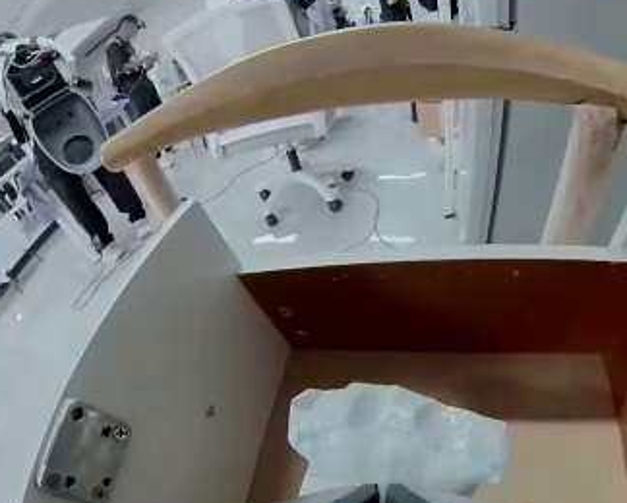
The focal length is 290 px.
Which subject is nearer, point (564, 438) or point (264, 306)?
point (564, 438)

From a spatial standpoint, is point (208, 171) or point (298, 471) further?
point (208, 171)

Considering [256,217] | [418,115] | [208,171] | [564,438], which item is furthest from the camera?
[208,171]

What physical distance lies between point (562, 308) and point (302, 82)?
0.781 ft

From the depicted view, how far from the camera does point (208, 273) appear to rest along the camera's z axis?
191mm

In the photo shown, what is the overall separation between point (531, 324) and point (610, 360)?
7.5 centimetres

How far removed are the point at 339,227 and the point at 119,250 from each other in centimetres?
143.1

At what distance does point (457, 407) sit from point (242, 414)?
160 mm

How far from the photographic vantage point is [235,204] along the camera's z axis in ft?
5.810

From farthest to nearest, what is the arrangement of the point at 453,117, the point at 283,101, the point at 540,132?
the point at 453,117
the point at 540,132
the point at 283,101

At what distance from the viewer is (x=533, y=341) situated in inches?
6.55

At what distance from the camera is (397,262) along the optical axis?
16.5 cm

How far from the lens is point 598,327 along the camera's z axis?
0.135 m

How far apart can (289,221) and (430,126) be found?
795 mm

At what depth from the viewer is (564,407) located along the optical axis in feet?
0.438

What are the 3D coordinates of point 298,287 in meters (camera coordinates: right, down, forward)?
(-0.010, 0.024, 0.206)

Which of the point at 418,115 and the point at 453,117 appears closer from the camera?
the point at 453,117

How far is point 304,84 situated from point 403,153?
5.347 feet

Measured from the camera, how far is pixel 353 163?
68.61 inches

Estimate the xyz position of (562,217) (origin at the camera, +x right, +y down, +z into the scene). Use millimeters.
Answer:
(155, -32, 150)

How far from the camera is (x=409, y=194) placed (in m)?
1.345

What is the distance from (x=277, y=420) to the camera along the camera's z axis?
21.9 cm

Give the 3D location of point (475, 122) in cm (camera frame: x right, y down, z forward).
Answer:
(25.9, -23.6, 45.8)
